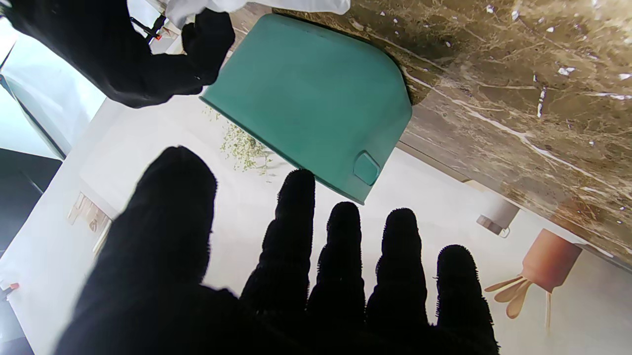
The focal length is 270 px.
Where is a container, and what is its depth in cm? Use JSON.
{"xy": [316, 104], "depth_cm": 26.6}
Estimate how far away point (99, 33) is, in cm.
16.1
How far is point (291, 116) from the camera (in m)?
0.271
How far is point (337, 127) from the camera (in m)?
0.264
